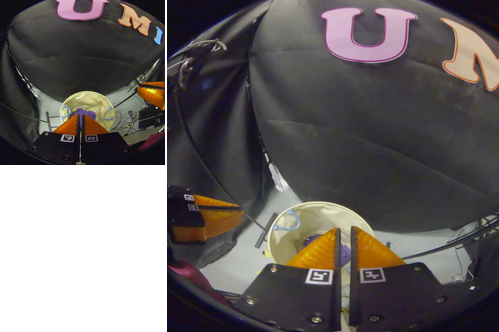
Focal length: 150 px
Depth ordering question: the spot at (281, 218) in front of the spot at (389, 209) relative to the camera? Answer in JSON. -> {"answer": true}
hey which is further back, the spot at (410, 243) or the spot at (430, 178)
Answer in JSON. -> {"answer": "spot at (410, 243)"}
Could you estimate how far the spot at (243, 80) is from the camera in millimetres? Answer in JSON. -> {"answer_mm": 478}
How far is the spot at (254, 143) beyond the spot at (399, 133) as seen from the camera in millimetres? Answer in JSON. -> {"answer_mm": 348}
